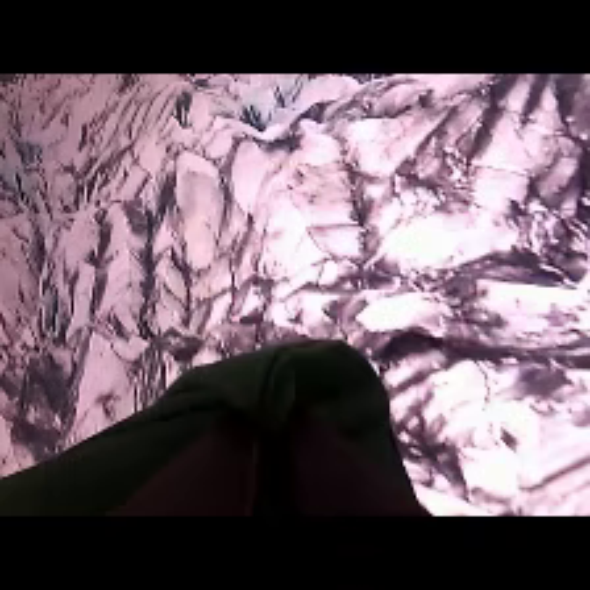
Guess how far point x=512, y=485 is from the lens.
22.9 cm

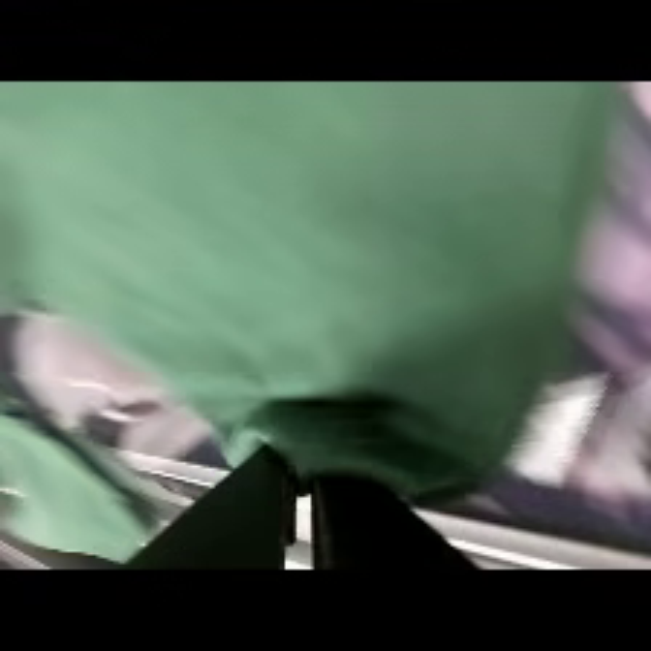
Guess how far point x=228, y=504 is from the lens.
12.0 cm

